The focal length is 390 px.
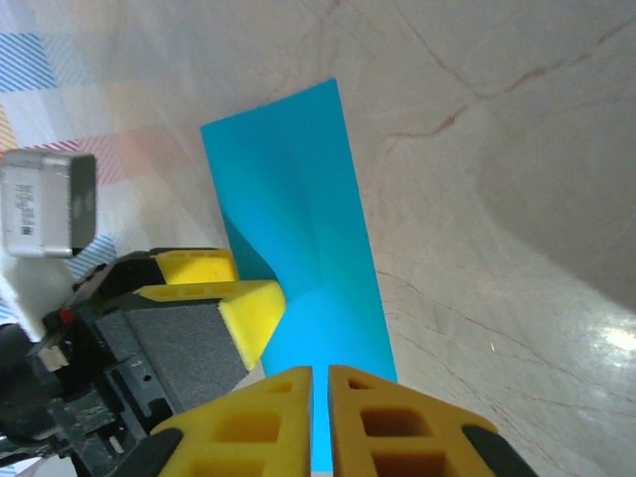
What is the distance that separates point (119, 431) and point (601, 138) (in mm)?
188

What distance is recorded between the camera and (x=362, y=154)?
13.5cm

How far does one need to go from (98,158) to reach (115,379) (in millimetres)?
445

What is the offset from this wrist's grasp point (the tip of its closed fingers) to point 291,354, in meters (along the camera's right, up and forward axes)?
(-0.013, -0.024, 0.108)

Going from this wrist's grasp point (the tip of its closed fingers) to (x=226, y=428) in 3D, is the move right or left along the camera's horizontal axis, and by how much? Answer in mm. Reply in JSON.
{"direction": "left", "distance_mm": 17}

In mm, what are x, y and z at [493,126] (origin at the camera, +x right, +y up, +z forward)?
(45, 28, 96)

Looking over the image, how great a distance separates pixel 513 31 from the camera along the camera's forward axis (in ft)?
0.282

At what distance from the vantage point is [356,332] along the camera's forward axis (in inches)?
6.54

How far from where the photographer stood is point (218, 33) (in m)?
0.182

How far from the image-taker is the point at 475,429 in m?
0.062

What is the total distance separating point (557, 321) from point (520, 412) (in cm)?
3.6

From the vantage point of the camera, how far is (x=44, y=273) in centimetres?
17.3

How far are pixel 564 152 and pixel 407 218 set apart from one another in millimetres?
50

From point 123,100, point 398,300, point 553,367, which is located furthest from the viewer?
point 123,100

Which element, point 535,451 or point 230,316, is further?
point 230,316

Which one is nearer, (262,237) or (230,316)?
(230,316)

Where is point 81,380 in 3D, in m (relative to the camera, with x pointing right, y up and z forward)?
(-0.093, -0.057, 0.156)

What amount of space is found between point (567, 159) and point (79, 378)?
0.182 metres

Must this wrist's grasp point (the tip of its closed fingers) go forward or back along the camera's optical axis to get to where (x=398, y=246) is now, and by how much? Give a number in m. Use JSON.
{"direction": "forward", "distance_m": 0.042}

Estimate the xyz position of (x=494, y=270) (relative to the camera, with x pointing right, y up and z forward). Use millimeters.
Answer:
(51, -9, 109)

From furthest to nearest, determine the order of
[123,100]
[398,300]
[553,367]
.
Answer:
[123,100]
[398,300]
[553,367]

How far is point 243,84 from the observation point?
0.179 meters

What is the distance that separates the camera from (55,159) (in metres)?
0.151

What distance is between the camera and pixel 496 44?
0.293ft

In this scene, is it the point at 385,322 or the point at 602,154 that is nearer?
the point at 602,154

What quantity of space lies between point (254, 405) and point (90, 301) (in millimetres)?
123

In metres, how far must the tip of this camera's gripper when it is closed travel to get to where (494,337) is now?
0.058
